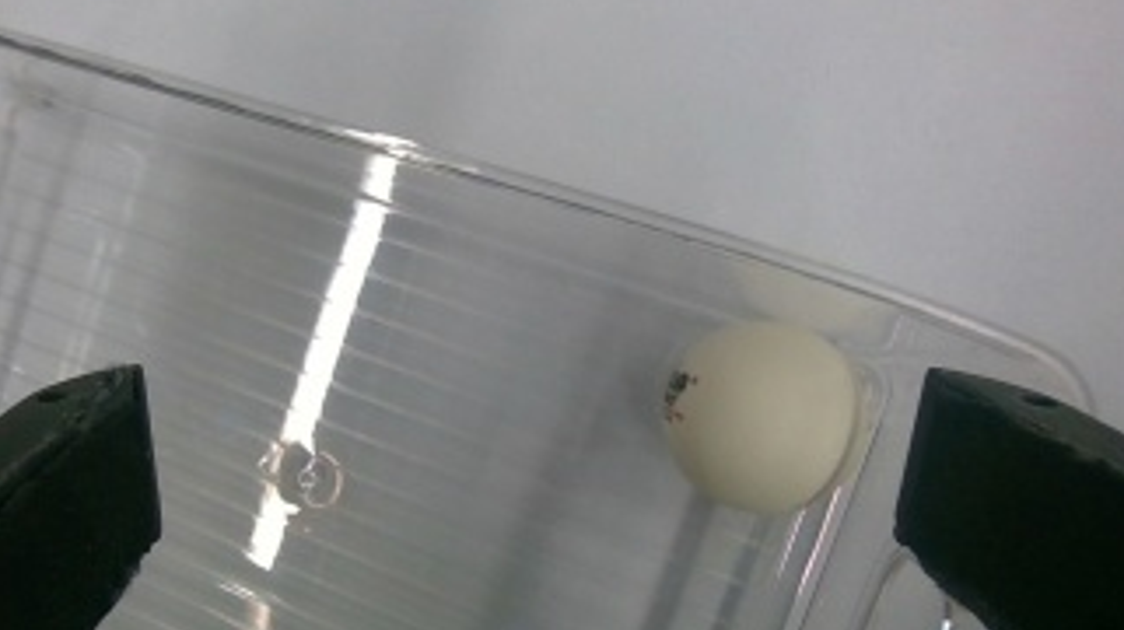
[INFO] the white ball width (m): 0.036
